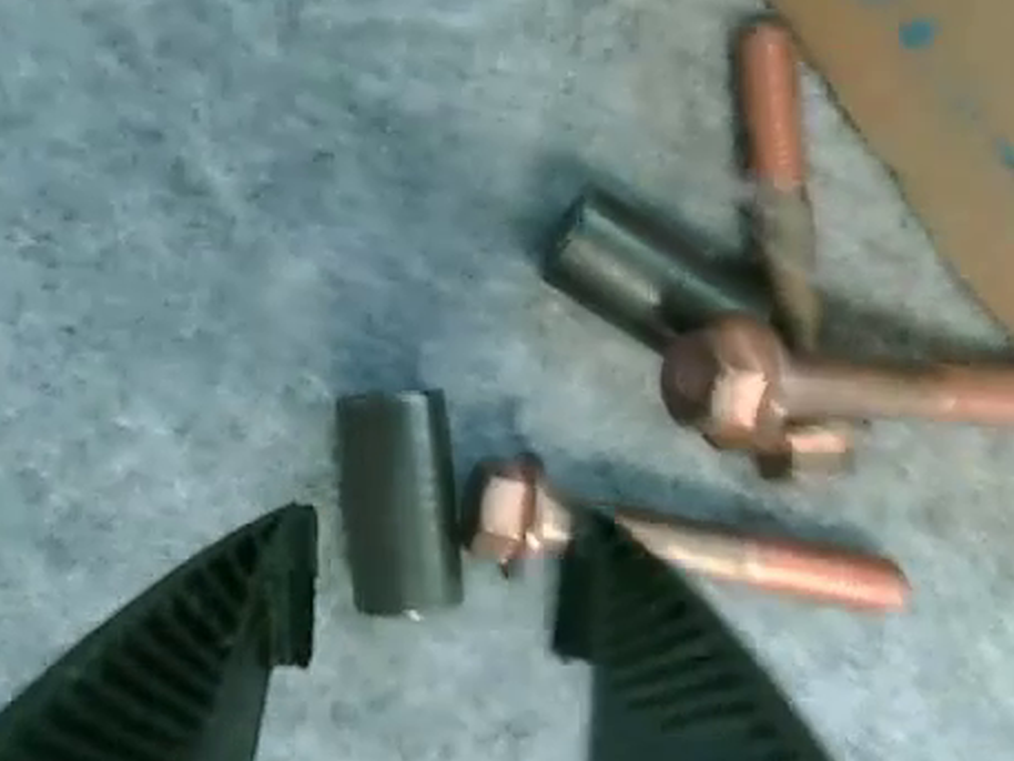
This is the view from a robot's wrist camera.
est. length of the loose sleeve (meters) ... 0.034
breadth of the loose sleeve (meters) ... 0.018
